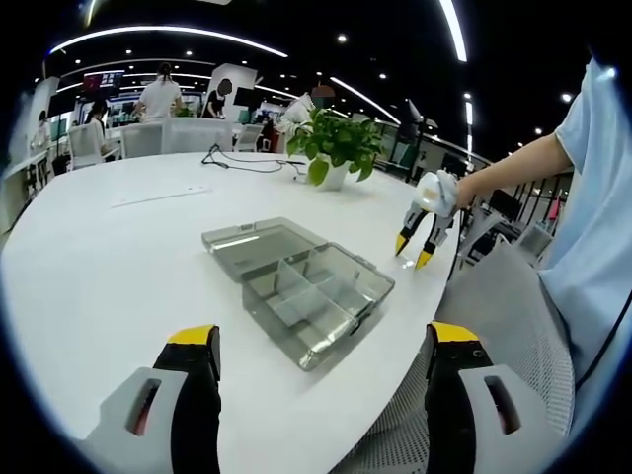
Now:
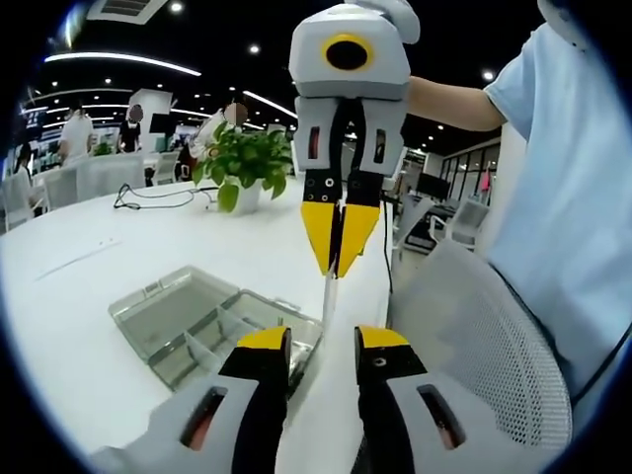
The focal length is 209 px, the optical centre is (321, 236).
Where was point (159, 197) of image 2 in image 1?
[247, 162]
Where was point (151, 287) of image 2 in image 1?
[245, 227]
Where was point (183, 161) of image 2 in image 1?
[265, 135]
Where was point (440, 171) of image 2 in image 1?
[515, 190]
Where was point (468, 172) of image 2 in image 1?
[541, 197]
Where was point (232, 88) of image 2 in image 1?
[319, 73]
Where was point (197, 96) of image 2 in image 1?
[282, 76]
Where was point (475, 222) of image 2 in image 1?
[537, 250]
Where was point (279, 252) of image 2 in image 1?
[359, 227]
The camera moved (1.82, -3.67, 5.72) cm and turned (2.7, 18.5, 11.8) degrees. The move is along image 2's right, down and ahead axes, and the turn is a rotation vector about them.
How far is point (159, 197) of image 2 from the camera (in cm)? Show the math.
Same point in image 1: (247, 162)
Lens distortion: too large to triangulate
Depth ≈ 65.7 cm
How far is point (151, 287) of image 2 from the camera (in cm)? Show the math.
Same point in image 1: (245, 227)
Lens distortion: too large to triangulate
Depth ≈ 20.9 cm
